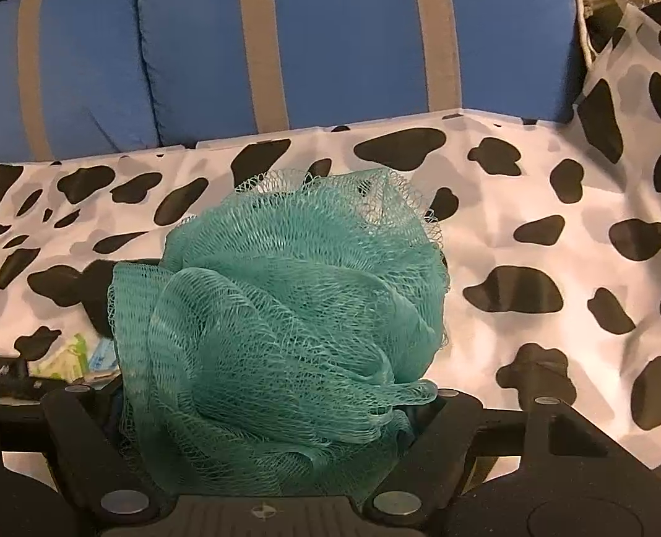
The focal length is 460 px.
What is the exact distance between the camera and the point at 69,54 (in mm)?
559

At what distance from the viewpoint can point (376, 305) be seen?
106 mm

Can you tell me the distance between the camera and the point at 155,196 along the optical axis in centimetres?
55.9

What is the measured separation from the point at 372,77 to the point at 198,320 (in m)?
0.50

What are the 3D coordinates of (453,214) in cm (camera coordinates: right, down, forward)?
(11.9, -5.0, 43.6)

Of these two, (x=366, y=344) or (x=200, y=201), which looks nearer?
(x=366, y=344)

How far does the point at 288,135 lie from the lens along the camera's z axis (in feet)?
1.90

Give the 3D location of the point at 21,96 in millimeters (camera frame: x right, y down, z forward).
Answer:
(-474, -274, 574)

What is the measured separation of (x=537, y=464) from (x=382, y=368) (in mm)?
44

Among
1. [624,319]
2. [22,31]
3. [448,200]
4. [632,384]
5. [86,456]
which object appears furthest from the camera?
[22,31]

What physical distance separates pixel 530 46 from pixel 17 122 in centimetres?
75.0

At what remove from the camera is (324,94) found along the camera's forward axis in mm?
548

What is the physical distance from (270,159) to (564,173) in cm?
35.3

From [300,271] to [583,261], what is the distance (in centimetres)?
36.8

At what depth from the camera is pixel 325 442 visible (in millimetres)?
96

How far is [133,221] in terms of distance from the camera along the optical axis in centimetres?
52.6

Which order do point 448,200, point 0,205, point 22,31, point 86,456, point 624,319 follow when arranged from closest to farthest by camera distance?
point 86,456 < point 624,319 < point 448,200 < point 22,31 < point 0,205

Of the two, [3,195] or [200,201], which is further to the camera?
[3,195]

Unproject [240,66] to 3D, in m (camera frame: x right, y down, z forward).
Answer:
(-0.109, -0.258, 0.545)

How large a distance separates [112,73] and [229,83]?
19.1 cm

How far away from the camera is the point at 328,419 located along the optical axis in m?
0.10

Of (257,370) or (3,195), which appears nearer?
(257,370)

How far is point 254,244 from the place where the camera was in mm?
110
